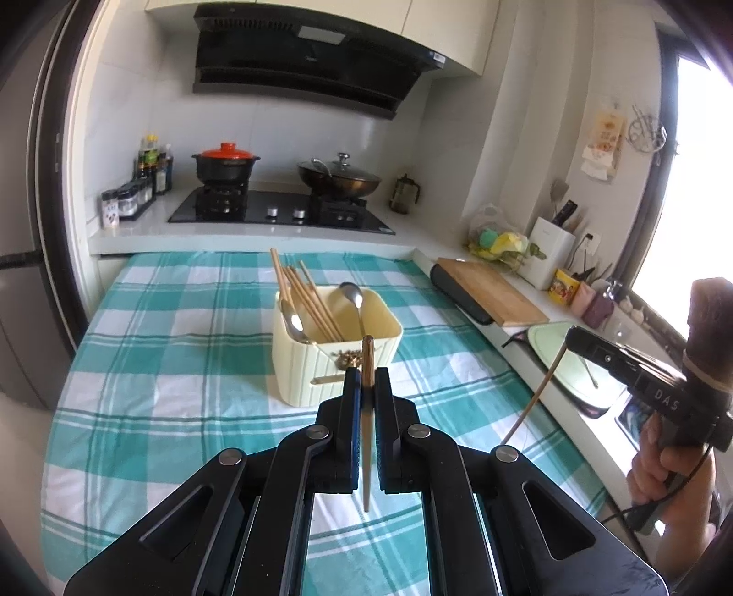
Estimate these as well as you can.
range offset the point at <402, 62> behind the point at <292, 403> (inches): 16.4
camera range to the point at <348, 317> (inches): 17.5
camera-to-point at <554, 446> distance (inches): 15.4
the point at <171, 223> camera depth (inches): 25.9
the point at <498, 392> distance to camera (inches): 19.4
